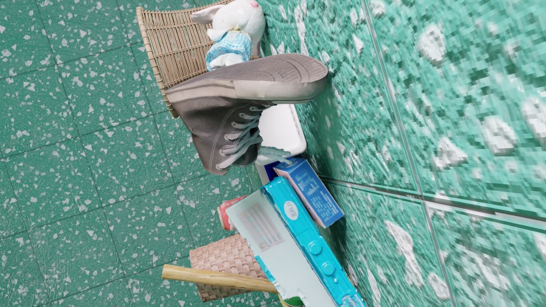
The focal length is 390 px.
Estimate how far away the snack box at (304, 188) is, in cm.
55.5
